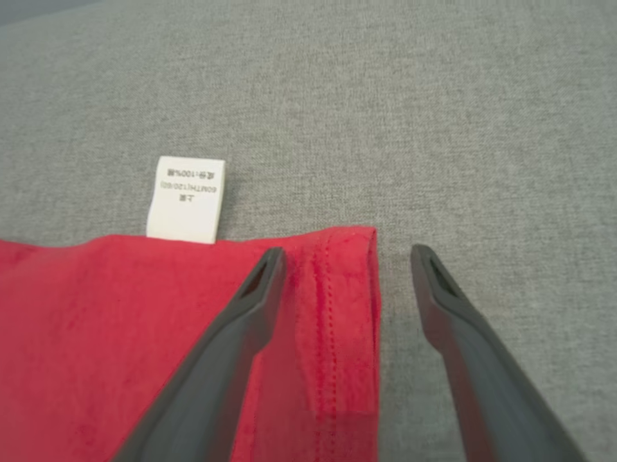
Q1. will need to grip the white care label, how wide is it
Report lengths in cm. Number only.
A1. 2.6

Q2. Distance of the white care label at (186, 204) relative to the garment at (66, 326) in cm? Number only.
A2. 6.1

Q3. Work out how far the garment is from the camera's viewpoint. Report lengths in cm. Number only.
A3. 11.0

